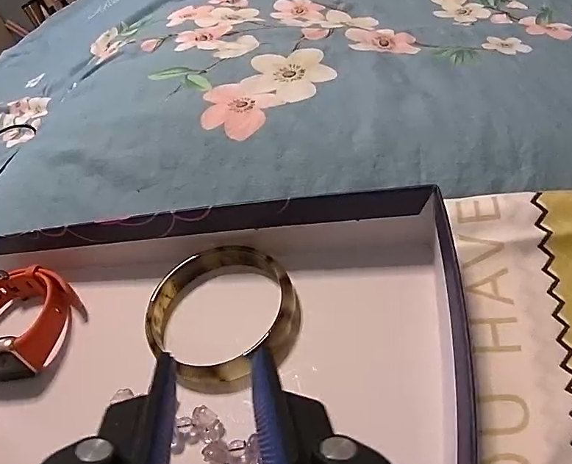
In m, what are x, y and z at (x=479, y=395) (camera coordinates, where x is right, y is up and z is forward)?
(0.068, -0.054, 0.137)

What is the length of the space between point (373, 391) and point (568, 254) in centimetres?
9.6

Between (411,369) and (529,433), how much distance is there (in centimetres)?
4.9

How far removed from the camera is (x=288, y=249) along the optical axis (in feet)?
0.62

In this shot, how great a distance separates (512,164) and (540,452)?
0.25 metres

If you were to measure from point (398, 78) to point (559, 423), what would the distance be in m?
0.35

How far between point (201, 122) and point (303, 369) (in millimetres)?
297

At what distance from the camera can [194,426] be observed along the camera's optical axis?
0.492 ft

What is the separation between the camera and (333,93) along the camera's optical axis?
40.6 centimetres

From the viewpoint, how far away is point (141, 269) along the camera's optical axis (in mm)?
207

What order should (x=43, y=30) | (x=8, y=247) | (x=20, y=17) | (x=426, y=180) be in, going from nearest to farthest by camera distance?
(x=8, y=247)
(x=426, y=180)
(x=43, y=30)
(x=20, y=17)

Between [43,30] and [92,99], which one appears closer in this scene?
[92,99]

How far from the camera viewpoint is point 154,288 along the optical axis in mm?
201

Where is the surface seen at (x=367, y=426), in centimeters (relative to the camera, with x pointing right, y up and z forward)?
(2.9, -6.3, 13.9)

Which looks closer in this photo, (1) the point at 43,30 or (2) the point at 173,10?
(2) the point at 173,10

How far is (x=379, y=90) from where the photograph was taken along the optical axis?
39.6 centimetres

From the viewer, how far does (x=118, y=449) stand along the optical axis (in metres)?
0.07

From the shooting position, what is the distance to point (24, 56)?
0.98 meters

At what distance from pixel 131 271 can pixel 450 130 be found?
26.4 cm

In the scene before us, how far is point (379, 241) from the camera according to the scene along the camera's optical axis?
179 millimetres

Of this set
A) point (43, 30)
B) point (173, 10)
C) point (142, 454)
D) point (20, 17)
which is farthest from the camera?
point (20, 17)

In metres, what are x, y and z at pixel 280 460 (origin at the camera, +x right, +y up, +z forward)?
(0.000, -0.041, 0.073)

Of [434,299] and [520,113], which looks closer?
[434,299]
